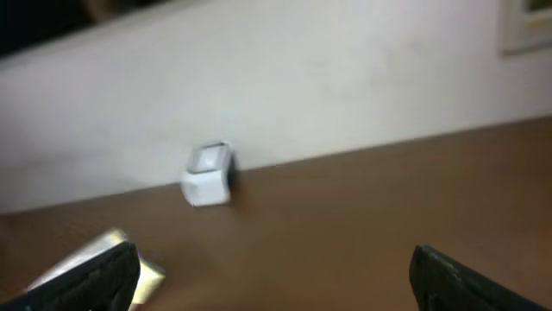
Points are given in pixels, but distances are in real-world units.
Distance (the spot at pixel column 33, row 285, the spot at pixel column 270, row 78): 56.3 cm
depth reading for the spot at pixel column 270, row 78: 58.3 cm
the spot at pixel column 63, row 289 depth value: 6.3 cm
depth of the spot at pixel column 463, row 22: 49.5 cm
Distance (the spot at pixel column 63, row 289, the spot at pixel column 463, row 22): 63.8 cm
the spot at pixel column 153, row 168 depth (from camera): 71.5 cm
point-to-point distance the spot at pixel column 358, row 125–the spot at pixel column 277, row 280: 37.7 cm
camera distance difference the spot at pixel column 33, row 285 vs the spot at pixel column 277, row 280: 12.7 cm
